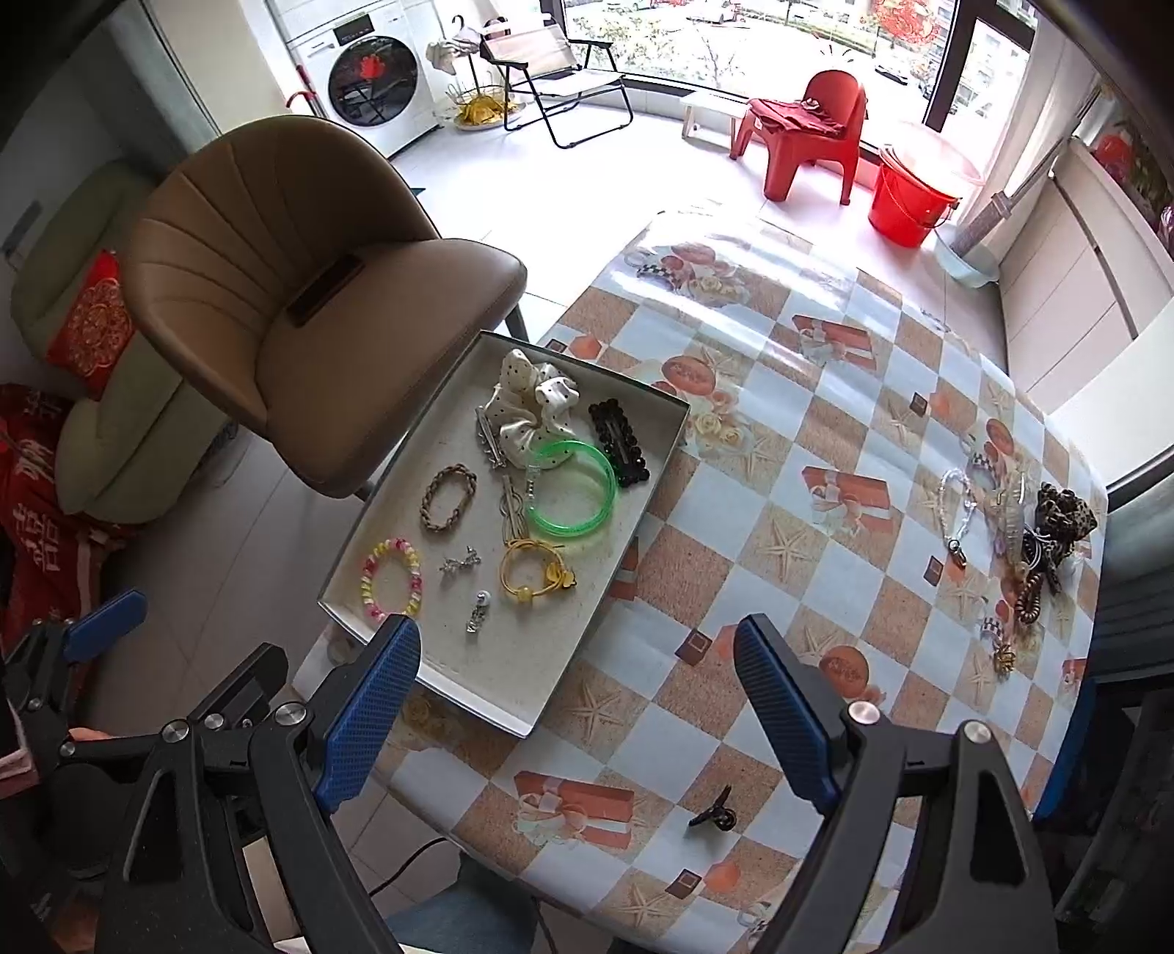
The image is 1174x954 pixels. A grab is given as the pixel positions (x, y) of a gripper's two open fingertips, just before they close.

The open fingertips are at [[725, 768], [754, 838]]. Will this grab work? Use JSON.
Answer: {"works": false, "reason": "misses"}

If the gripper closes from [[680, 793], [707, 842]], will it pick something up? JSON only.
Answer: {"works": true}

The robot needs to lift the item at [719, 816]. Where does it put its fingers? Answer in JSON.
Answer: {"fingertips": [[702, 776], [725, 851]]}

